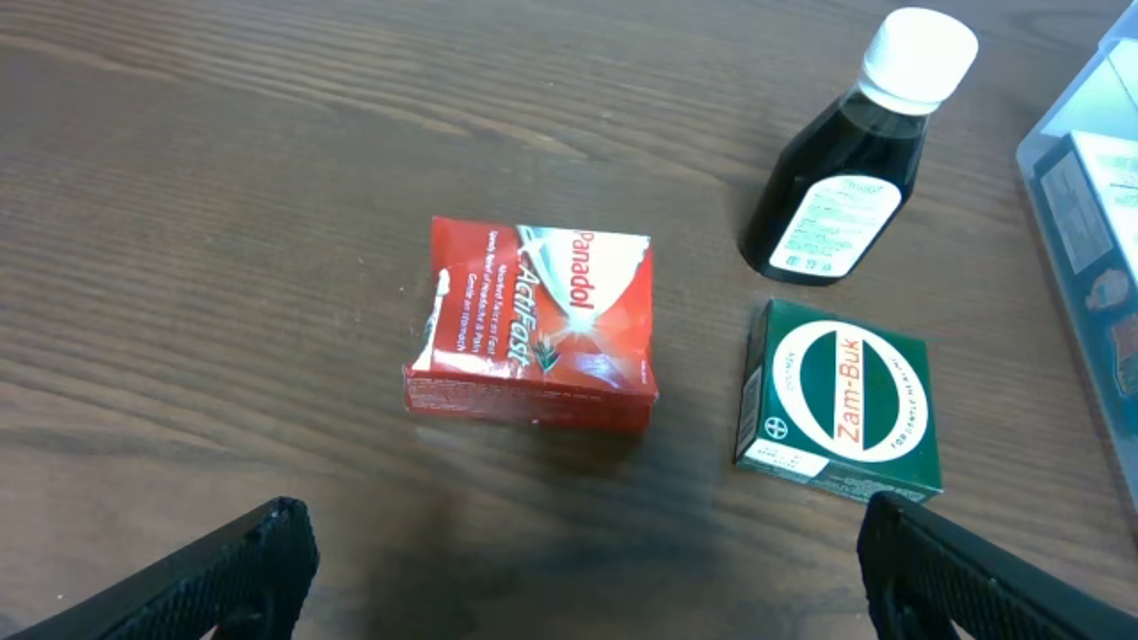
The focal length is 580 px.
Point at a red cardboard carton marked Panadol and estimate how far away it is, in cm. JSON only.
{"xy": [530, 328], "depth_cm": 19.6}
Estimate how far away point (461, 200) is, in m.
0.270
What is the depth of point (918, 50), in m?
0.179
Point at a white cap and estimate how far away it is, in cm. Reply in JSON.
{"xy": [920, 59], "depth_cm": 17.9}
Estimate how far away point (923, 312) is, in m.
0.261
